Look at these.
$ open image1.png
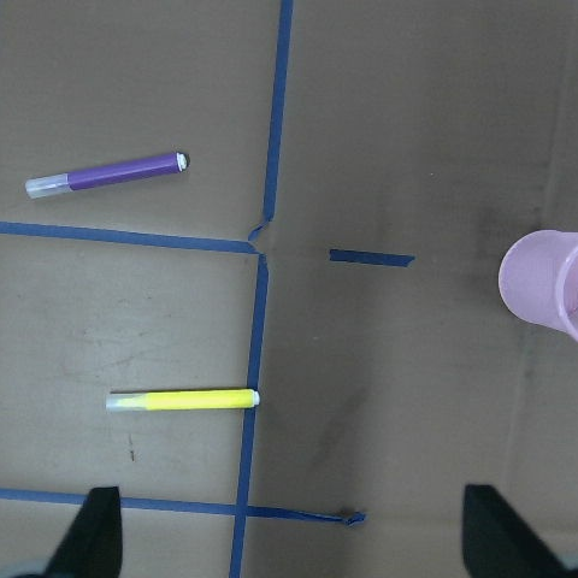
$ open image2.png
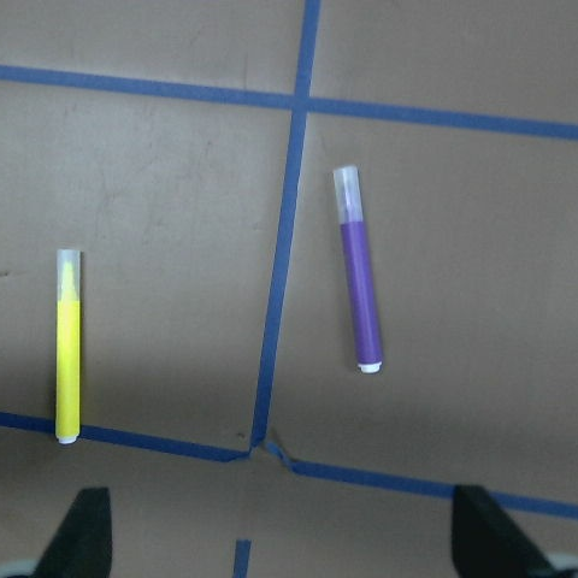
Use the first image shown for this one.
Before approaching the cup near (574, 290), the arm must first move 0.263 m to the right and 0.025 m up.
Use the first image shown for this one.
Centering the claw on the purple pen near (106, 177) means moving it 0.132 m to the left and 0.119 m up.
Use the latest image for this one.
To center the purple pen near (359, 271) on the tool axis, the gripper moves 0.064 m to the right and 0.049 m up.
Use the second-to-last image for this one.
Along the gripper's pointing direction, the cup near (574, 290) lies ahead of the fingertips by 0.318 m.
